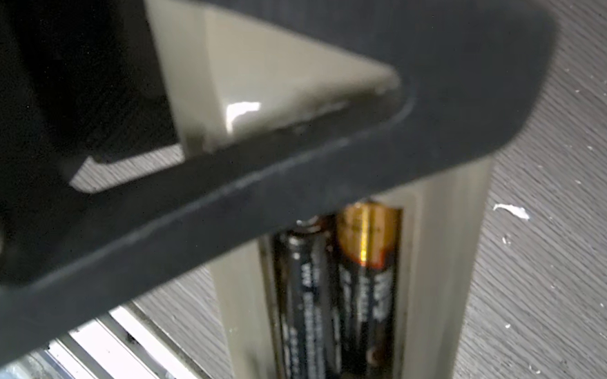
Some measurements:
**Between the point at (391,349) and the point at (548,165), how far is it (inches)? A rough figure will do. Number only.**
6

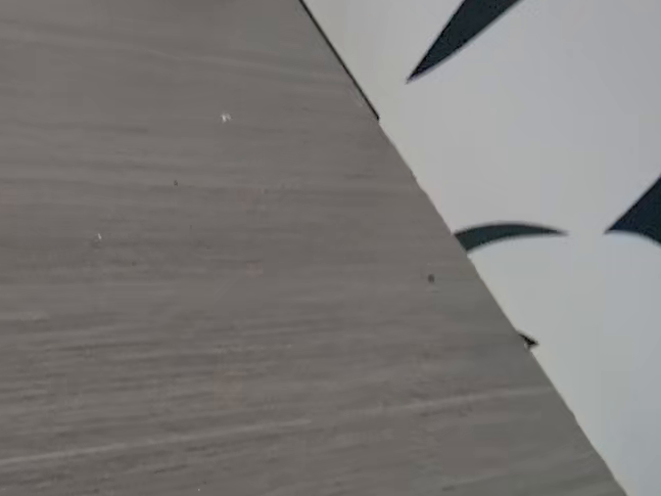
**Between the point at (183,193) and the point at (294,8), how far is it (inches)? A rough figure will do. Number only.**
8

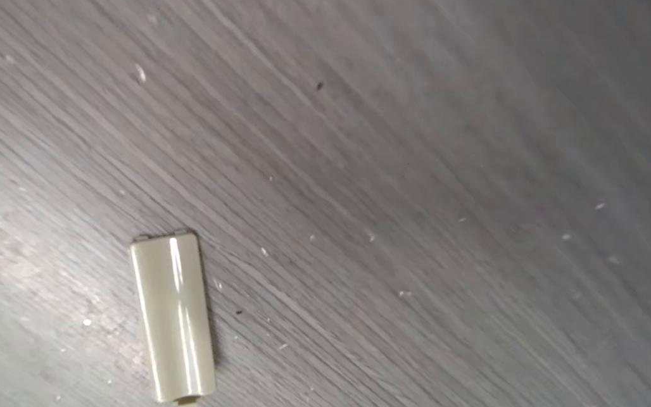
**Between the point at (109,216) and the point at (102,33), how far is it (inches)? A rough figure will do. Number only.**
2

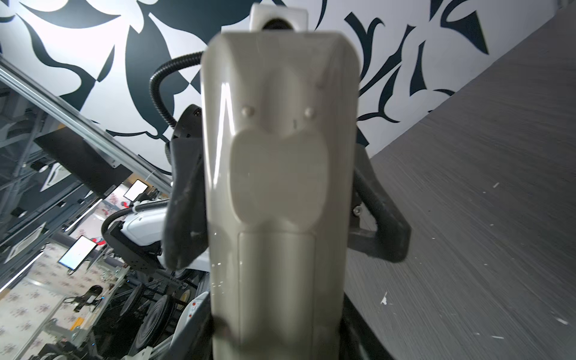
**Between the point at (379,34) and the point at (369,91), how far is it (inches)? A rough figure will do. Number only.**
5

